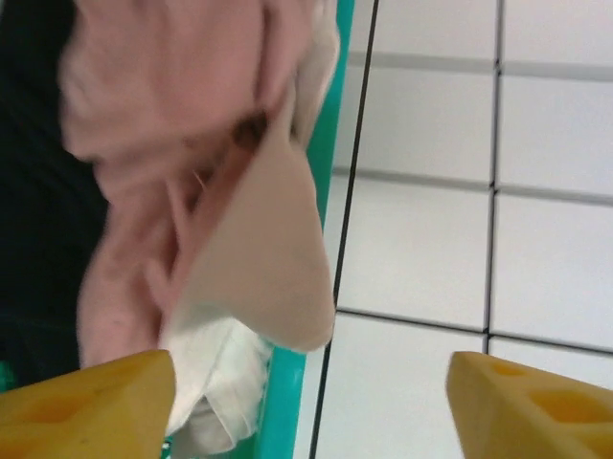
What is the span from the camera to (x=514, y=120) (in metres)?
0.276

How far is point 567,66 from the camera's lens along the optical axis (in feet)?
0.928

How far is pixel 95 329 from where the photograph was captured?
159 millimetres

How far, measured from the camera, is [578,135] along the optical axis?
26.8 centimetres

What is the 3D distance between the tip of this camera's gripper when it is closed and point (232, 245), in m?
0.058

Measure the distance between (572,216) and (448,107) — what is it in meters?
0.115

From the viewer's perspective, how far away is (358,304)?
0.254 meters

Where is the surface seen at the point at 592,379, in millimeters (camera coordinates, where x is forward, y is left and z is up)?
(228, -175, -90)

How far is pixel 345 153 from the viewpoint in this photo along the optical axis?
28.4 centimetres

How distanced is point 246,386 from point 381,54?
0.873 feet

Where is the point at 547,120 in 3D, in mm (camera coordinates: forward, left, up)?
(274, -177, 82)

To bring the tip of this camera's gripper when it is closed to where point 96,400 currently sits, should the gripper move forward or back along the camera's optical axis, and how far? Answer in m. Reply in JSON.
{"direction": "back", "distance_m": 0.026}

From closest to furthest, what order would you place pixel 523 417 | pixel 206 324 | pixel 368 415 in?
pixel 523 417, pixel 206 324, pixel 368 415

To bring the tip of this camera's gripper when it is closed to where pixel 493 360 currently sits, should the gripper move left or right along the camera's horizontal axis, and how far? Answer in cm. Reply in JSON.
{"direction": "right", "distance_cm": 4.1}

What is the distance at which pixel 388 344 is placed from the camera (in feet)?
0.806

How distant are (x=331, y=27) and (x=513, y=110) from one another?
0.183m

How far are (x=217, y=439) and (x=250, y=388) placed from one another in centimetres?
3.3

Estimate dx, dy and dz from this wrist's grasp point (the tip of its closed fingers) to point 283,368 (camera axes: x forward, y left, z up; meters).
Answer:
(0.051, 0.009, -0.018)

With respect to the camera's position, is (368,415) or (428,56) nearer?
(368,415)

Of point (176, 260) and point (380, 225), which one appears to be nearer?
point (176, 260)

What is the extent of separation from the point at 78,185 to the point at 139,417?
13.4 centimetres

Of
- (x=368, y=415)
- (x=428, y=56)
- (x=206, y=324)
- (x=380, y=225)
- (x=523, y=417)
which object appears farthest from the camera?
(x=428, y=56)

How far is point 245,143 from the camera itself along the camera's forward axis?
0.158m

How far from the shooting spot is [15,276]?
0.182 metres

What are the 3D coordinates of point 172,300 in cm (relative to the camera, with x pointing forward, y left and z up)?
(15.2, 5.3, -2.8)

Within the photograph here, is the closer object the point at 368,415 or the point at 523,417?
the point at 523,417
